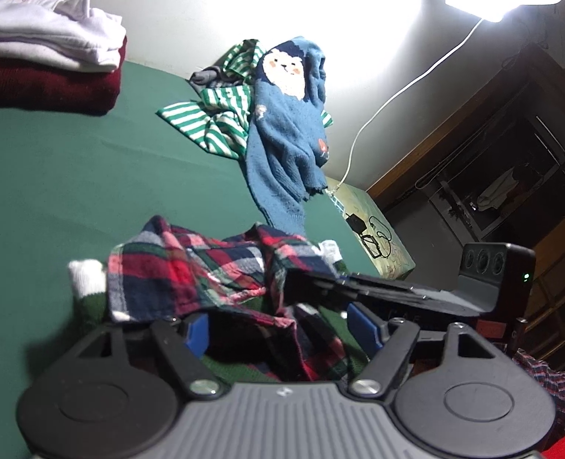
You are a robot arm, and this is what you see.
Question: Which of these two is further from the camera: the green table cover at (74,178), the green-striped garment at (211,119)?
Answer: The green-striped garment.

Question: Pick the nearer of the white cuff at (89,277) and the point at (422,167).
Answer: The white cuff at (89,277).

Question: The point at (300,96) nearer to the lens than the point at (92,273)? Answer yes or no.
Answer: No.

Question: How much distance separates the camera from the point at (359,86)?
Answer: Roughly 29.7 in.

